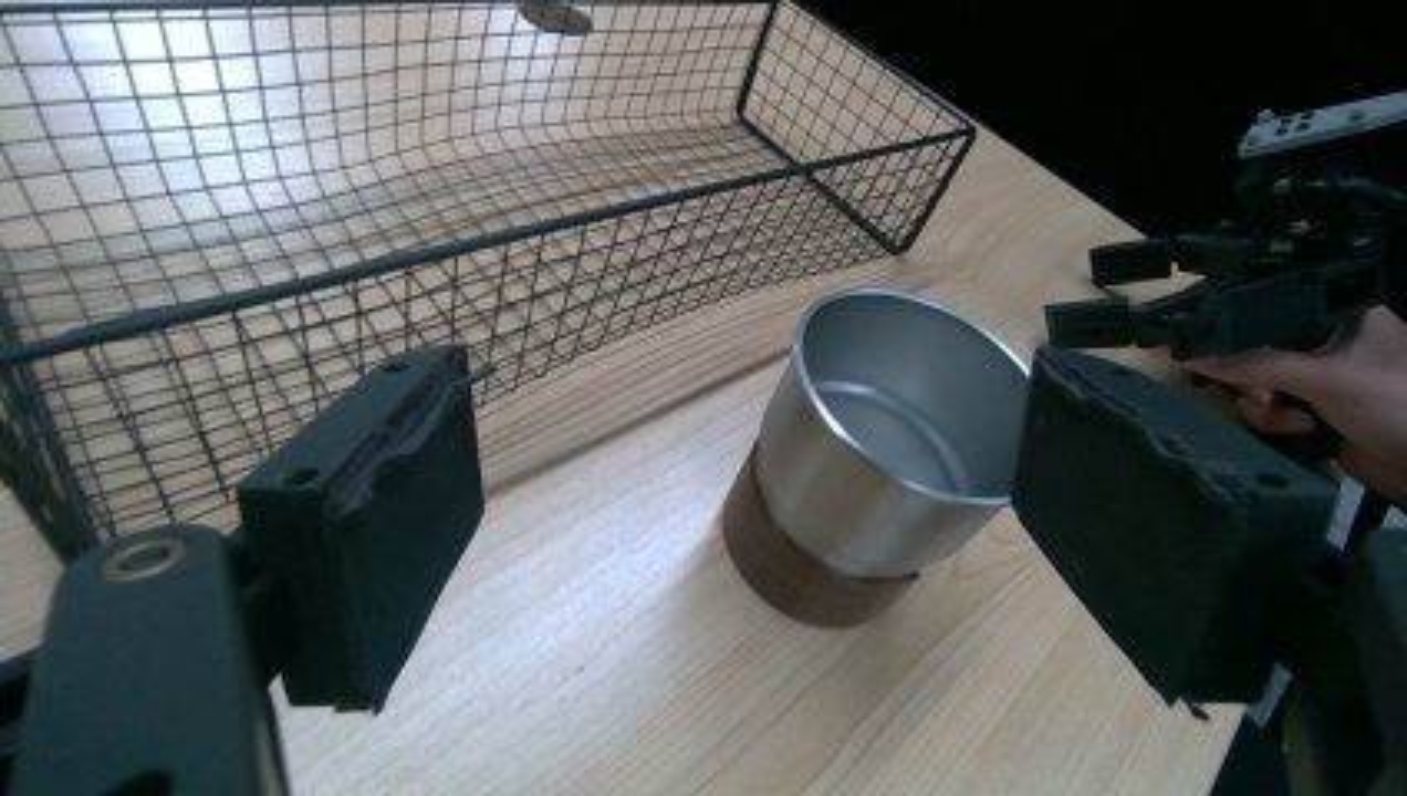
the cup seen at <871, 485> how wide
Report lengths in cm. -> 6.5 cm
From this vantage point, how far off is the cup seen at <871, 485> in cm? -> 17.8 cm
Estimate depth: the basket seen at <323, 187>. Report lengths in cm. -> 30.9 cm
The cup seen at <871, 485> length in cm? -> 10.7 cm
